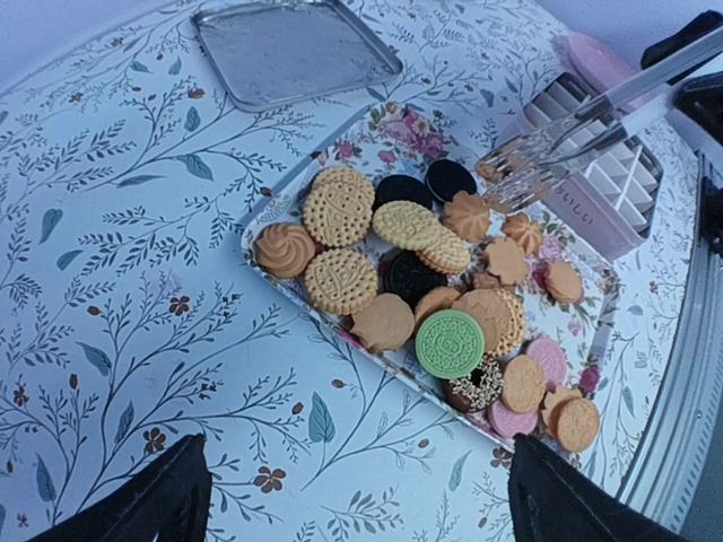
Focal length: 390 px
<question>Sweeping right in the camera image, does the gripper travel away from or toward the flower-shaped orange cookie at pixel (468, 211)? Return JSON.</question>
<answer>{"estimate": "toward"}</answer>
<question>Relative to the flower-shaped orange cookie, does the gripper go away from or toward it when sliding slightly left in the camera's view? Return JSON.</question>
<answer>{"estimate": "away from"}</answer>
